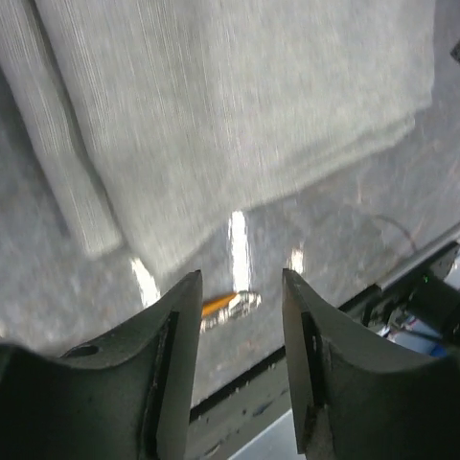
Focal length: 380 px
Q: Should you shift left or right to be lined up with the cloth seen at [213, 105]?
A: Left.
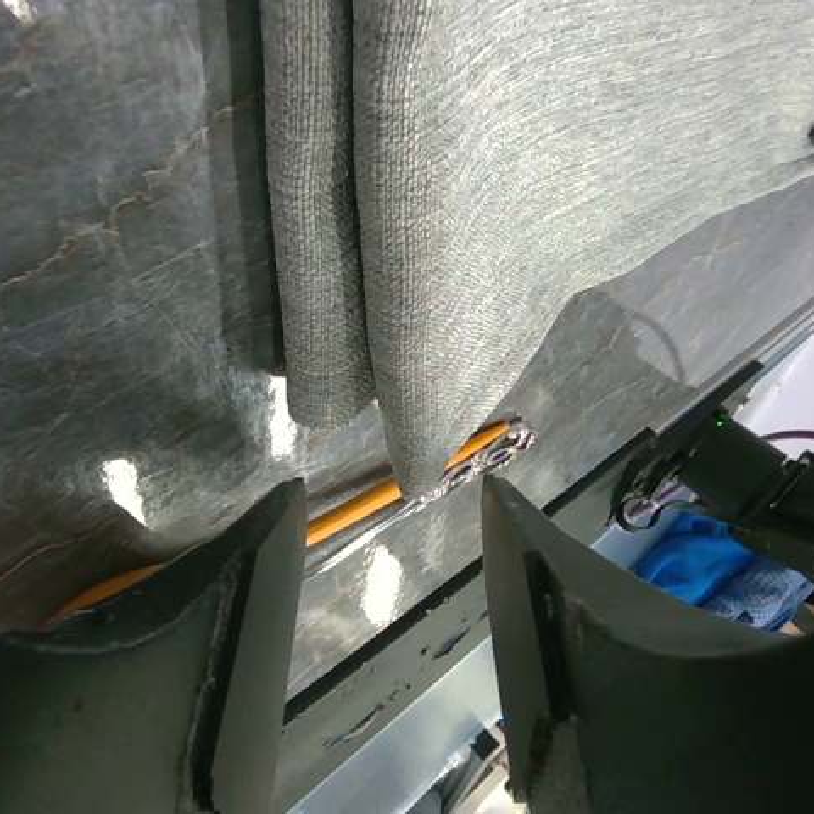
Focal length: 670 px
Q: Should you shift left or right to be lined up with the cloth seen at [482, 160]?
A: Right.
